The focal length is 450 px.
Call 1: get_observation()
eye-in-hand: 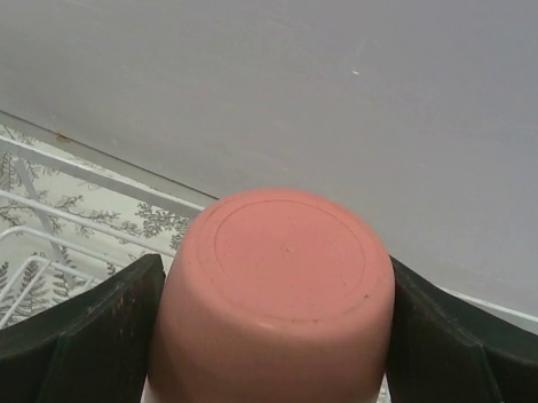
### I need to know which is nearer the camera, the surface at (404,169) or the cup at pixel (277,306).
cup at pixel (277,306)

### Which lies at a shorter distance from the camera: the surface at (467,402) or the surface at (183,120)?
surface at (467,402)

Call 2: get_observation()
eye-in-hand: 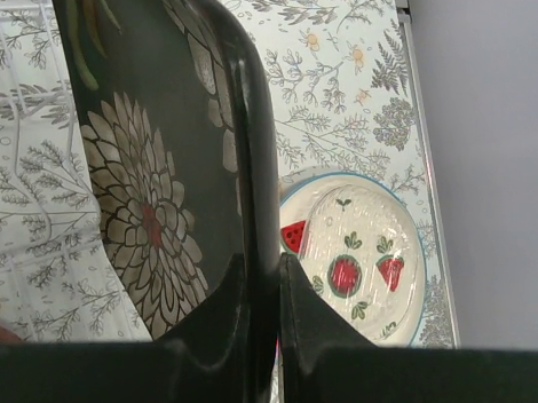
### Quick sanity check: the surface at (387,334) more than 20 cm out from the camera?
yes

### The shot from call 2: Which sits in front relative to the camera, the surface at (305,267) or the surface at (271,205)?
surface at (271,205)

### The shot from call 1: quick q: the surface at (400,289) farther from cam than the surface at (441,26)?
no

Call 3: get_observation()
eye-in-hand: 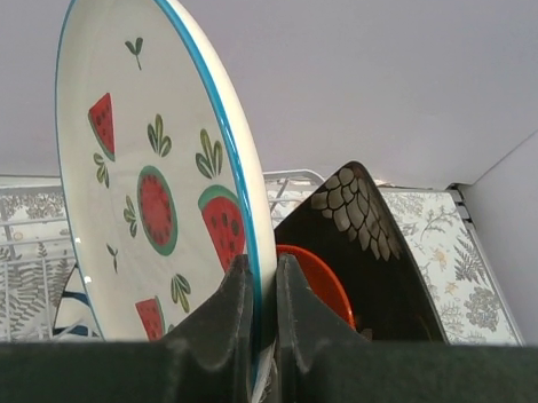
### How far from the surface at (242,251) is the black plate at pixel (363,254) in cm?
21.1

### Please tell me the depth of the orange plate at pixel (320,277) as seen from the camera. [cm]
35.5

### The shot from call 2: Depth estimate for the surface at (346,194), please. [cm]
43.6

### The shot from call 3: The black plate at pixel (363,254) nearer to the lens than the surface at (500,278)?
yes

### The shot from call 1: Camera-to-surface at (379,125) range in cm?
24.2

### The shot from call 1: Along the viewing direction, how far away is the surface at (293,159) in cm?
28.8

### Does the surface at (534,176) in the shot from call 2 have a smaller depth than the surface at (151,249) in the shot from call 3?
no

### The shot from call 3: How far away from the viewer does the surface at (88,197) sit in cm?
25.5

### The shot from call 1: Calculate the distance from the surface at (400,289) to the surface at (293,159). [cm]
18.0

